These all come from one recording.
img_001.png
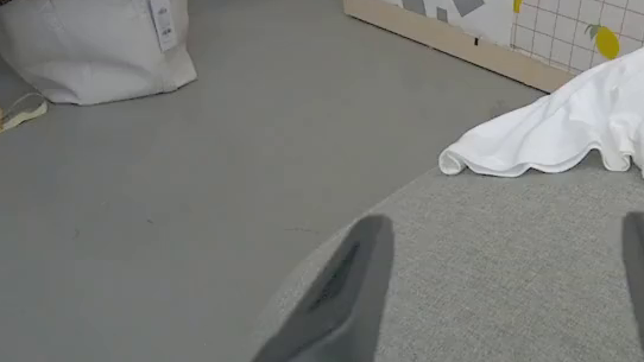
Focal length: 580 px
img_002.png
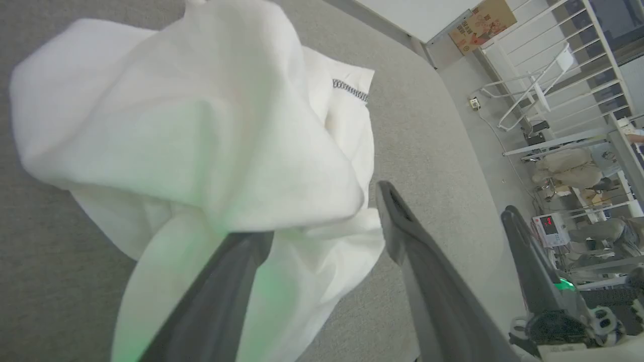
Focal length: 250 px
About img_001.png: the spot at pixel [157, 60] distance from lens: 4 feet
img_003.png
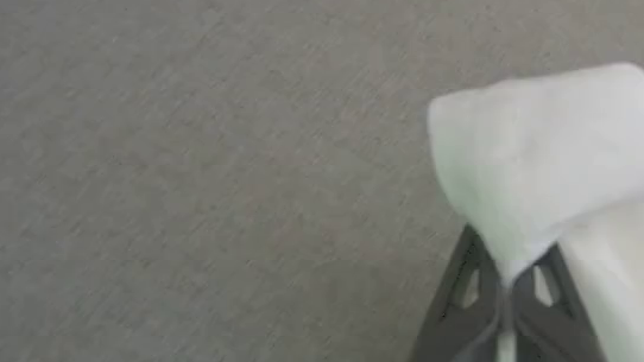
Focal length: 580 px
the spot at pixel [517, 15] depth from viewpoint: 1 foot
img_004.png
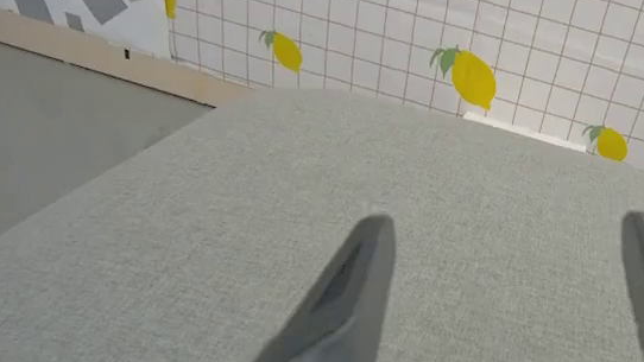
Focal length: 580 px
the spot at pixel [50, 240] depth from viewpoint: 1 foot
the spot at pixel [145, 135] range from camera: 4 feet
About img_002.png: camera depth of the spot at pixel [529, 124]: 10 feet
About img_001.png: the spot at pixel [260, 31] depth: 5 feet
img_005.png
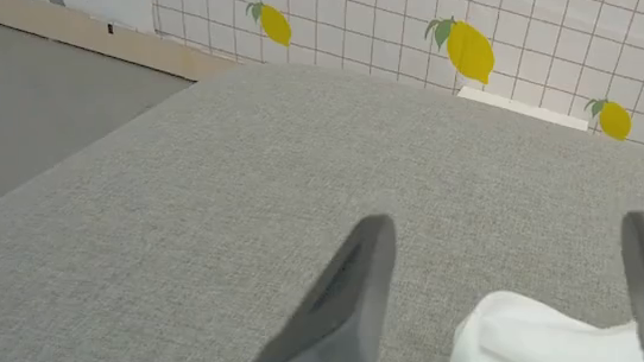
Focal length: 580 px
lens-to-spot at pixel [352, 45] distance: 3 feet
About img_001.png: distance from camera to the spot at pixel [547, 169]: 1 foot
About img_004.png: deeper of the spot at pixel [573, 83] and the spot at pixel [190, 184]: The spot at pixel [573, 83]
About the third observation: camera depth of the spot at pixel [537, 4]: 1 foot
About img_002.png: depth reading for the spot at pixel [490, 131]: 7 feet
